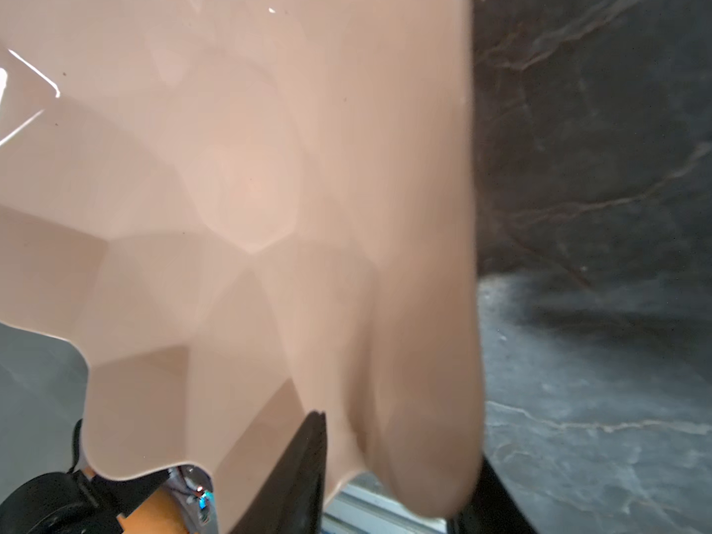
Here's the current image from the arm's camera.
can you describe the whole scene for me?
a glossy pinkish-beige dish with a faceted surface and a wavy edge fills most of the left and middle of the view, with black gripper fingers at the bottom. behind it is a dark grey surface with pale marble-like veins. some black and orange parts show in the bottom left corner.
How far should you strafe to line up with the plate at 237,170 in centimeters? Reply in plain English.
My estimate is 5.8 cm left.
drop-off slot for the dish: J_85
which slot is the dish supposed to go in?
the dish should go in slot J_85.
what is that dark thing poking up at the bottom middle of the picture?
it looks like one of the gripper's black fingers.
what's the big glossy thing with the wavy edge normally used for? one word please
serving
How far must I push the gripper forward so the fingertips line up with the plate at 237,170 in centimeters? Reply in plain English.
Roughly 7.3 cm.
